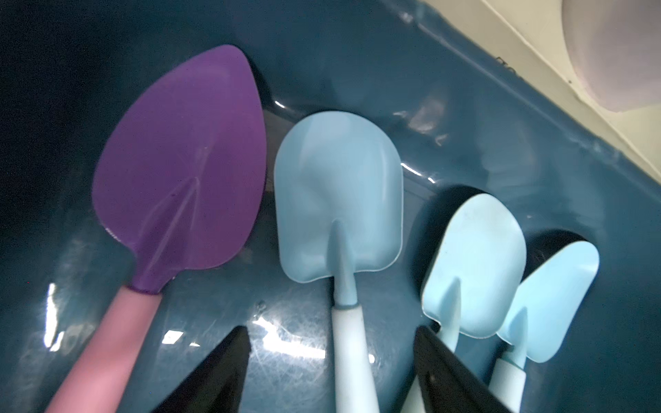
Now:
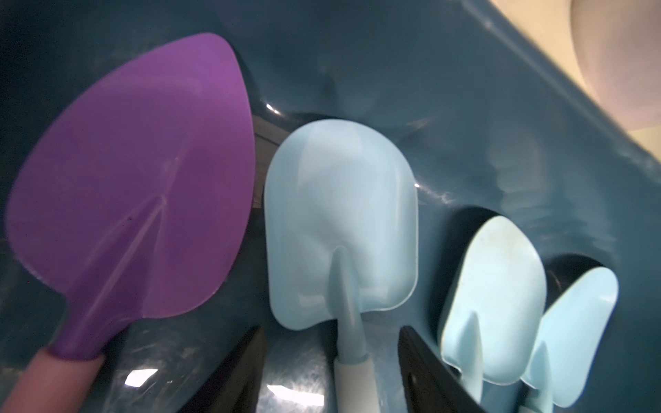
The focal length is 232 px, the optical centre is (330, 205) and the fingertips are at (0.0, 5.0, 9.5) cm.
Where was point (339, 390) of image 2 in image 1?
[335, 330]
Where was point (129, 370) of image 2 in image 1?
[179, 306]
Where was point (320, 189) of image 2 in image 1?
[320, 170]
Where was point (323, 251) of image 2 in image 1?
[323, 221]
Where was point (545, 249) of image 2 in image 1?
[531, 224]
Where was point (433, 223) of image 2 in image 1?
[422, 200]
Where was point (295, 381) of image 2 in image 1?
[301, 323]
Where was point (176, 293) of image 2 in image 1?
[210, 251]
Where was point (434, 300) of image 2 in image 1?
[420, 266]
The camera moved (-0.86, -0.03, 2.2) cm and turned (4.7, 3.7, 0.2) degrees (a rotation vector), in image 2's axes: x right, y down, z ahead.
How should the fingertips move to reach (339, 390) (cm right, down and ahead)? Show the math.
Match in image 1: (335, 330)
Lens distortion: small
Without the rotation = (335, 330) rotated by (-4.7, -3.7, -0.2) degrees = (320, 356)
Parallax in y = 356 - 390 = -34 px
Pixels from centre = 356 - 205 = 151 px
Depth = (focal length * move down - pixels from centre * move ahead) / parallax = (232 * (-0.03) - 151 * 2.2) / (-34) = (-6.96 - 332.2) / (-34) = -339.16 / (-34) = 10.0 cm
Right of the camera ~ 0.4 cm
Down from the camera ~ 7.4 cm
Offset = (right, down, depth) - fingertips = (0.4, 7.4, 10.0) - (0.0, 5.0, 9.5) = (0.4, 2.4, 0.5) cm
Between the fingers? no
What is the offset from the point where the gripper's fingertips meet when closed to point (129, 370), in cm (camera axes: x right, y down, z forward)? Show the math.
Match in image 1: (179, 306)
Lens distortion: small
Without the rotation = (179, 306) rotated by (-4.7, -3.7, -0.2) degrees = (150, 336)
Parallax in y = 336 - 370 = -34 px
Pixels from centre = 336 - 205 = 131 px
Depth = (focal length * move down - pixels from centre * move ahead) / parallax = (232 * (-0.03) - 131 * 2.2) / (-34) = (-6.96 - 288.2) / (-34) = -295.16 / (-34) = 8.7 cm
Right of the camera ~ -7.5 cm
Down from the camera ~ 5.8 cm
Offset = (right, down, depth) - fingertips = (-7.5, 5.8, 8.7) - (0.0, 5.0, 9.5) = (-7.5, 0.8, -0.8) cm
Between the fingers? no
